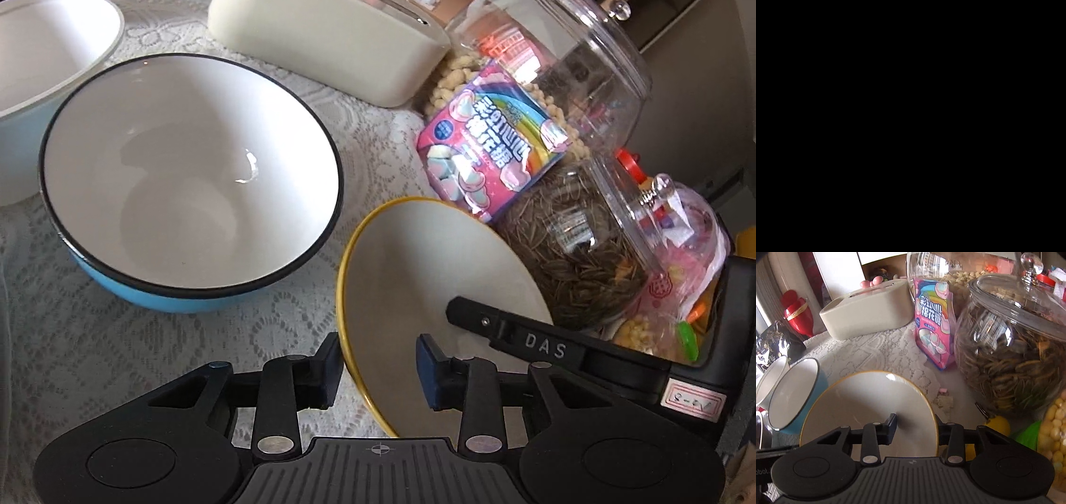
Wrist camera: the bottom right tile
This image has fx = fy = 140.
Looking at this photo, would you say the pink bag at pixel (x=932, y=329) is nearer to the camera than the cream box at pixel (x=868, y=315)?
yes
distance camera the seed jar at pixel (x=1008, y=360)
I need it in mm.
102 mm
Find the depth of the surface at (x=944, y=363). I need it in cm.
22.8 cm
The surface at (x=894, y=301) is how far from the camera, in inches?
10.6 in
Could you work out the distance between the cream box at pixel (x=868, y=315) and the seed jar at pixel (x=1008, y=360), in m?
0.295 m
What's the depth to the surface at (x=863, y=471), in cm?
4.7 cm
